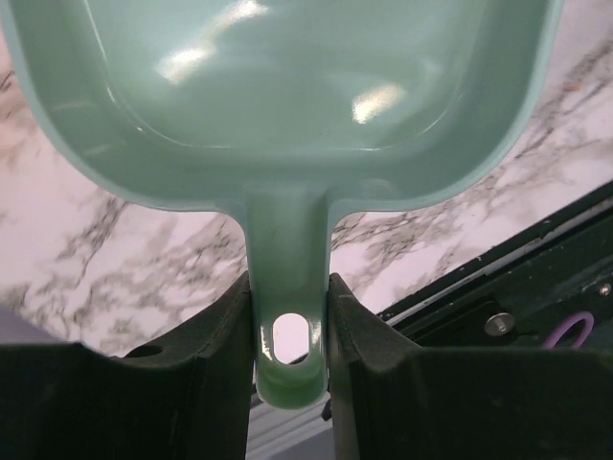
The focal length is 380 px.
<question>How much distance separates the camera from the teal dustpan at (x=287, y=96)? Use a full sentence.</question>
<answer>The teal dustpan at (x=287, y=96) sits 0.122 m from the camera.</answer>
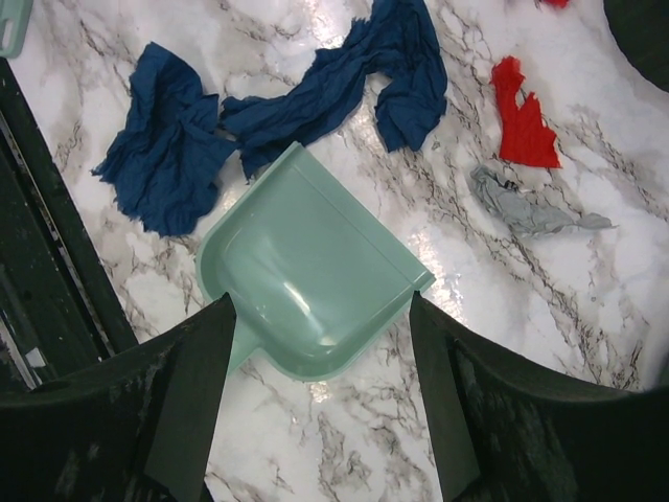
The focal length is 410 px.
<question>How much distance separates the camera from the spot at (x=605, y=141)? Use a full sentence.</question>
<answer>The spot at (x=605, y=141) sits 0.292 m from the camera.</answer>
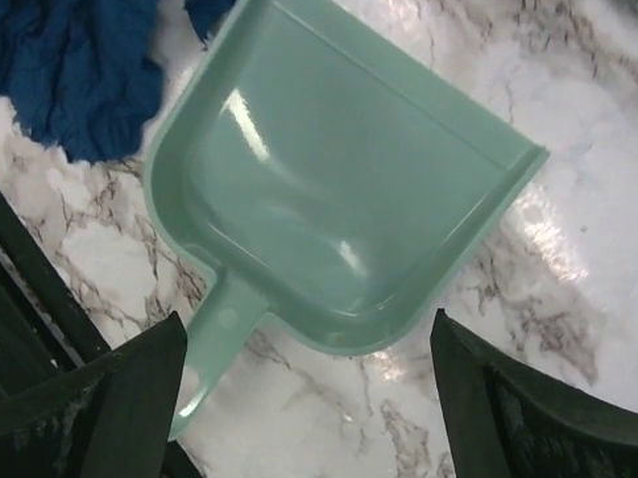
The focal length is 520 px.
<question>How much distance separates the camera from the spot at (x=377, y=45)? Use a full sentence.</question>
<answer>The spot at (x=377, y=45) sits 0.227 m from the camera.</answer>
